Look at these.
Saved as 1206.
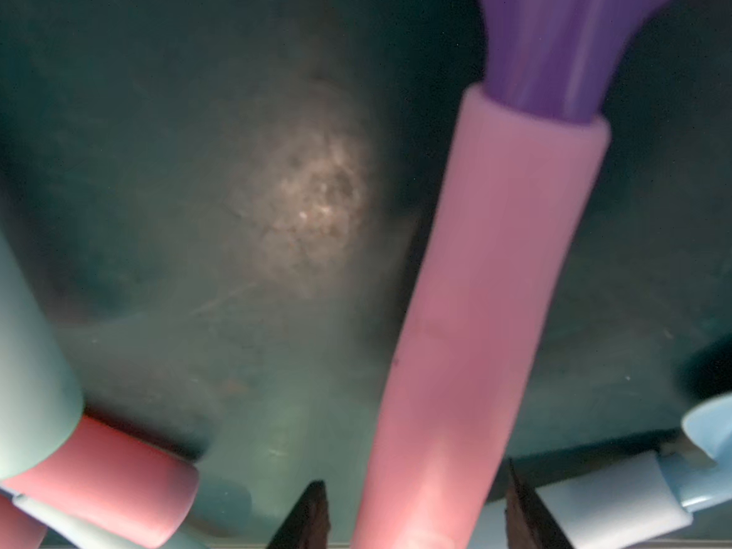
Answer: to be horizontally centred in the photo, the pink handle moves left.
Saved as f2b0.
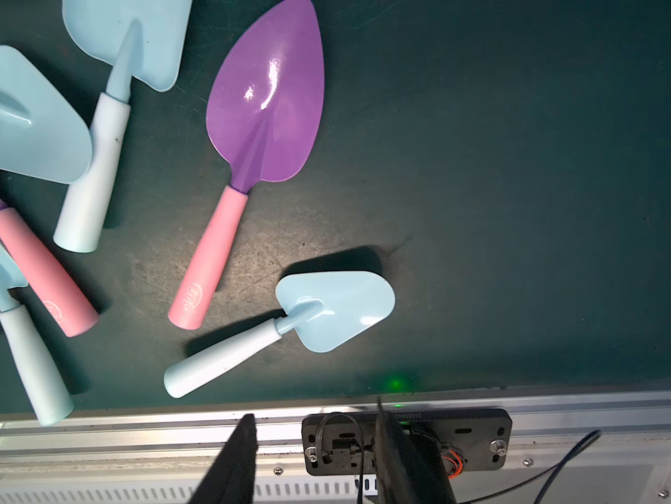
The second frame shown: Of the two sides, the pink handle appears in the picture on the left.
